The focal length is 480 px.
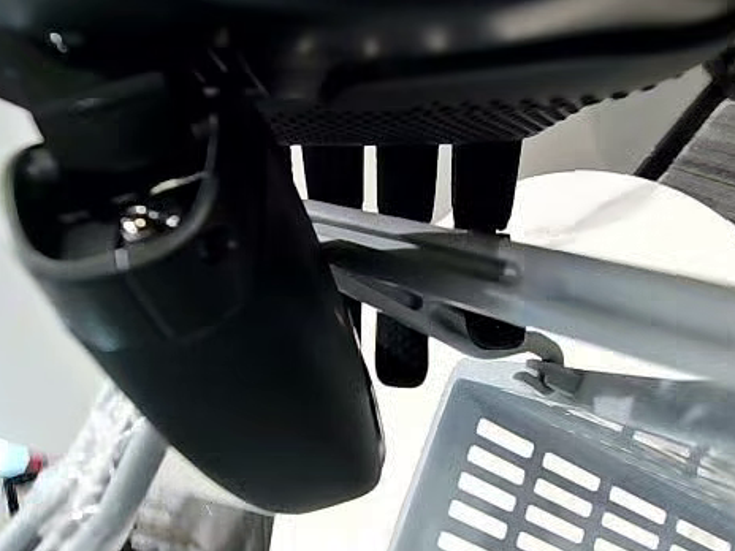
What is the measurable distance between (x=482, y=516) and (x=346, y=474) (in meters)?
0.179

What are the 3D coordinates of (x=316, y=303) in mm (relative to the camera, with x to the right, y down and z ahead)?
(-7, 4, 63)

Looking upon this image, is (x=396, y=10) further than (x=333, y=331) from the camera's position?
No

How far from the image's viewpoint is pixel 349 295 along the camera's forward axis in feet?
0.353

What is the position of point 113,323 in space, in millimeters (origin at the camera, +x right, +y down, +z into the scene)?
(-27, 5, 51)

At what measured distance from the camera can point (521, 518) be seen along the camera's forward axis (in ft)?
0.755

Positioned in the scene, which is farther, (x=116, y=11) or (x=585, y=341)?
(x=585, y=341)

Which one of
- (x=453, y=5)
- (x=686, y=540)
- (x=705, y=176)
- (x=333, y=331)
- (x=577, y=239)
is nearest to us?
(x=453, y=5)

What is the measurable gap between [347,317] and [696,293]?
5.0cm

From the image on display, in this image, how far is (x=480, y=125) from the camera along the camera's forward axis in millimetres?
73

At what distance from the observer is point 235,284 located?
53mm

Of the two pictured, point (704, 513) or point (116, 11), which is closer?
point (116, 11)

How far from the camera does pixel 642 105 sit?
2.909ft

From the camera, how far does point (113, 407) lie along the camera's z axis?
0.102 m

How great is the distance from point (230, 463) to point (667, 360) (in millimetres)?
66

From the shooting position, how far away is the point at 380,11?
0.157 ft

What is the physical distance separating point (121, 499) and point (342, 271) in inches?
2.45

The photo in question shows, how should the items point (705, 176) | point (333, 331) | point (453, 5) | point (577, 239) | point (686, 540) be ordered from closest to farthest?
point (453, 5) → point (333, 331) → point (686, 540) → point (577, 239) → point (705, 176)

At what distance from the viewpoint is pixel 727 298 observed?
6.5 cm

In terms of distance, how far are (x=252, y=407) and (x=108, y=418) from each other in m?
0.058

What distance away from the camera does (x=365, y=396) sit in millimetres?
79

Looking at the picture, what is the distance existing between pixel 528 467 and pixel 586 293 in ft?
0.637

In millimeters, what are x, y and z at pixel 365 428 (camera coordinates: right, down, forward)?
(0, 26, 80)
